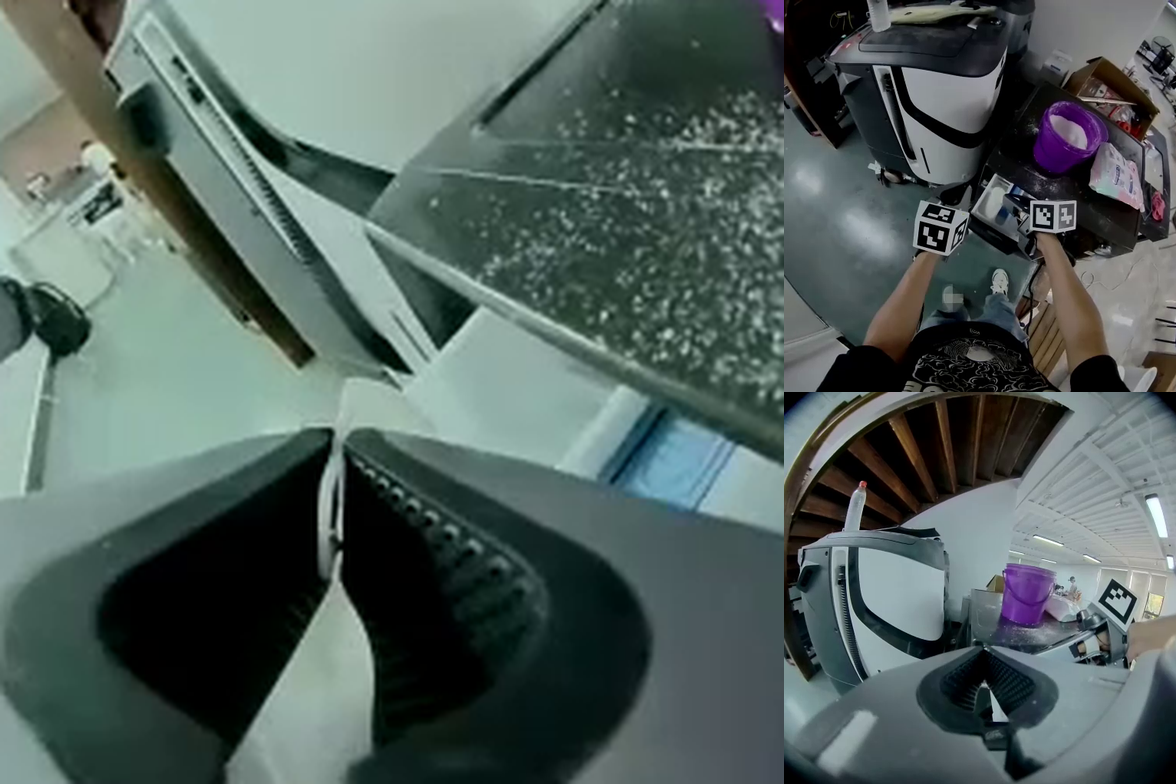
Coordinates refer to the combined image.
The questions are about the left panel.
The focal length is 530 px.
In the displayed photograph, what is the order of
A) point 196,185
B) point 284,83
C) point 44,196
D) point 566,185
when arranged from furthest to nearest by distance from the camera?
point 44,196
point 196,185
point 284,83
point 566,185

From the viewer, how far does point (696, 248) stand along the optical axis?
0.328 feet

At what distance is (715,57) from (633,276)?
0.088 meters

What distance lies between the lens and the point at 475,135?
0.181 metres

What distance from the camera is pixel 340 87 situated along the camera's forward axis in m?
0.383

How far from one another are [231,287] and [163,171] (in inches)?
15.32

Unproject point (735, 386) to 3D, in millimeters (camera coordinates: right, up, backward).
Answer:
(55, -3, -83)

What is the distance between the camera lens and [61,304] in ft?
10.776

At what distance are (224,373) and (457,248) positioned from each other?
6.712ft

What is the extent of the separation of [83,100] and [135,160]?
0.213m

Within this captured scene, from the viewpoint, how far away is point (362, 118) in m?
0.401

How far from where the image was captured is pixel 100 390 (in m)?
2.724

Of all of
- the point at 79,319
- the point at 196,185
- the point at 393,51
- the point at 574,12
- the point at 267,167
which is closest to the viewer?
the point at 574,12

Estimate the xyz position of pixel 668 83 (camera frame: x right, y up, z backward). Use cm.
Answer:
(8.7, 8.5, -13.3)

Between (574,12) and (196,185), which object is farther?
(196,185)

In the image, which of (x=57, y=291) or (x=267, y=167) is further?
(x=57, y=291)

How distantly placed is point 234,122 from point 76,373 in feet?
10.436

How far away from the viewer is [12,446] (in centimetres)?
240.4

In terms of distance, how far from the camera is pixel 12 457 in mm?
2354

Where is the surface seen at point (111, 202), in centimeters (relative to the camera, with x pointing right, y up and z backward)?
(-228.9, 138.9, -379.6)

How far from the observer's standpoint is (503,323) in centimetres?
18.4

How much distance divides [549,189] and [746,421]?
85 mm

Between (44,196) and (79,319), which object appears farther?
(44,196)
